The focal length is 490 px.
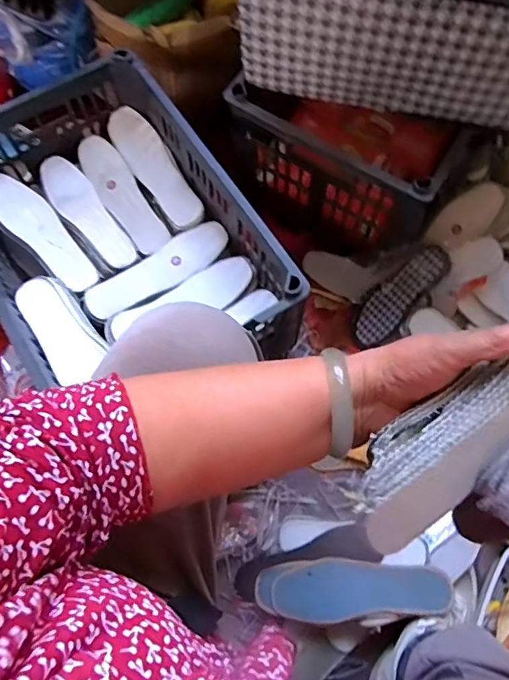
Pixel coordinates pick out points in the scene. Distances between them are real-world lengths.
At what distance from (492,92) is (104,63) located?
1.831 ft

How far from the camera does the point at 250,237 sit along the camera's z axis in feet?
2.279

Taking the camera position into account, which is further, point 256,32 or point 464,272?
point 464,272

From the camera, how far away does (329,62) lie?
0.654 meters

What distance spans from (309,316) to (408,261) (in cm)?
19.5

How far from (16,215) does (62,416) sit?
0.592 m

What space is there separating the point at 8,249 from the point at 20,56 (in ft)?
1.165

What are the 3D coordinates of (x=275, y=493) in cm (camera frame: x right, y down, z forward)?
(3.4, 24.9, 79.7)

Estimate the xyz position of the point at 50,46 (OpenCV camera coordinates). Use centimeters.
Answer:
(-35.7, -51.3, 88.0)

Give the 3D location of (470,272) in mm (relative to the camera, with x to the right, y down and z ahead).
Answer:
(340, -105, 776)

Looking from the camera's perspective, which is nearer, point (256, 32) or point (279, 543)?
point (256, 32)

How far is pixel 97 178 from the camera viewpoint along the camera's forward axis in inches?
32.31

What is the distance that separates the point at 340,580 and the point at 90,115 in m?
0.824

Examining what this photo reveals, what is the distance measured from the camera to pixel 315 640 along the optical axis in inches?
28.71

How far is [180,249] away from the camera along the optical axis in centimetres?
77.3

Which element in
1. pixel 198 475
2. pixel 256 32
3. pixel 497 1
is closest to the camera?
pixel 198 475

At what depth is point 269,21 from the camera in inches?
24.66

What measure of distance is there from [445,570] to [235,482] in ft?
1.832

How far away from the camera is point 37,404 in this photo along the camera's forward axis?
0.289m

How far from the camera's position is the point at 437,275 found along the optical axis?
798mm

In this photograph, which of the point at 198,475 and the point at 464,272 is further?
the point at 464,272

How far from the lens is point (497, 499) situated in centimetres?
29.0

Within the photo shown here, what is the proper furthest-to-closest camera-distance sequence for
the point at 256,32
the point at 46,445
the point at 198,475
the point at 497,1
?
the point at 256,32, the point at 497,1, the point at 198,475, the point at 46,445
